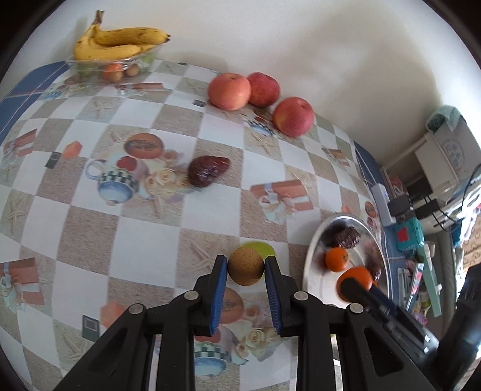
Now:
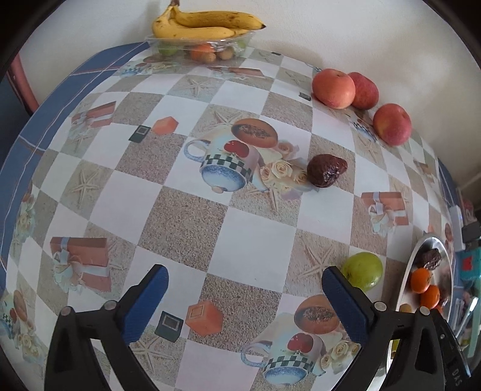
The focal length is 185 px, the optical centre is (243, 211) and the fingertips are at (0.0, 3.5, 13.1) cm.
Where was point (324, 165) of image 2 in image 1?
[199, 167]
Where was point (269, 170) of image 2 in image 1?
[153, 178]
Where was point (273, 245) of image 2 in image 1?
[159, 246]
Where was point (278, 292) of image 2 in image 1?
[170, 287]
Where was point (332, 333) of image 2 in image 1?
[238, 322]
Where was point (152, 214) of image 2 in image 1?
[64, 231]
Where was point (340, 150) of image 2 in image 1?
[226, 149]
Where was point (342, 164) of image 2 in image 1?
[222, 162]
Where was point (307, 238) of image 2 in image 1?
[192, 235]
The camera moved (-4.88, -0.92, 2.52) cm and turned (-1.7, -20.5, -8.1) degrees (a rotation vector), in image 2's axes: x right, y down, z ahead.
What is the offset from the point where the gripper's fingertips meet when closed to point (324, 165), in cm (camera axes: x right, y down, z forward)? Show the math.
Match in image 1: (199, 167)
Lens distortion: too large to triangulate
Estimated depth ≈ 16.2 cm
Right of the camera ≈ 7.7 cm
Down from the camera ≈ -4.4 cm
From the fingertips = (right, down, depth) − fingertips = (7.7, -4.4, 16.2) − (0.0, 3.5, 13.1) = (7.7, -7.9, 3.1) cm
Between the fingers? no
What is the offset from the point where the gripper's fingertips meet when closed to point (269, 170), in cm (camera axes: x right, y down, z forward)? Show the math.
Match in image 1: (153, 178)
Lens distortion: too large to triangulate
Estimated depth ≈ 18.4 cm
Right of the camera = (x − centre x) × depth / focal length = (269 − 243) × 18.4 / 185 = 2.6 cm
Down from the camera = (y − centre y) × depth / focal length = (170 − 211) × 18.4 / 185 = -4.1 cm
From the fingertips = (right, down, depth) − fingertips = (2.6, -4.1, 18.4) − (0.0, 3.5, 13.1) = (2.6, -7.6, 5.3) cm
Between the fingers? no
